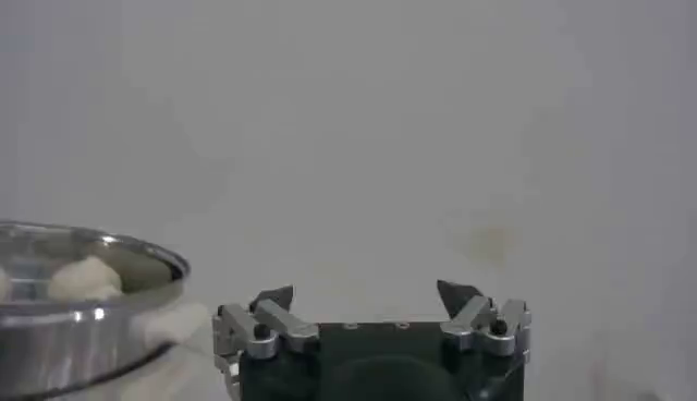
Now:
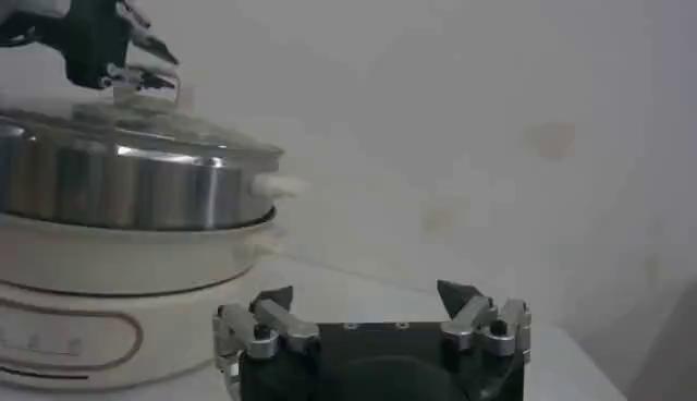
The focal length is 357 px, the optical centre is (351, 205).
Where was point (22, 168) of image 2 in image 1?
out of view
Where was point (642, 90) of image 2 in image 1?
[572, 199]
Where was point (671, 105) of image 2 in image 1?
[600, 214]
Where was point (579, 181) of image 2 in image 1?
[519, 286]
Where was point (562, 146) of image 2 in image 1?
[500, 251]
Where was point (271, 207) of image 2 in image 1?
[164, 341]
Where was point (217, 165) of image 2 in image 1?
[76, 319]
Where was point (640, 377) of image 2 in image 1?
out of view
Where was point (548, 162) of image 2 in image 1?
[487, 267]
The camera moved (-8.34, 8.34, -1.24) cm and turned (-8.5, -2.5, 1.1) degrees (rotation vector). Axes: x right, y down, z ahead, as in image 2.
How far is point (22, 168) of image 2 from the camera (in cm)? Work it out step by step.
Match in image 1: out of view, so can't triangulate
Depth ≈ 24.4 cm
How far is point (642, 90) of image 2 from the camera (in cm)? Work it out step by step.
Match in image 1: (572, 199)
Lens distortion: small
Corrected for the turn = (572, 199) rotated by (8.5, 2.5, -1.1) degrees = (597, 140)
Shift in y = 140 - 90 = 50 px
Pixels from centre = 140 - 205 = -65 px
Depth = (focal length × move down - pixels from centre × move ahead) / shift = (357 × 8.34 - (-65) × (-1.24)) / 50 = (2977.38 - 80.6) / 50 = 2896.78 / 50 = 57.9 cm
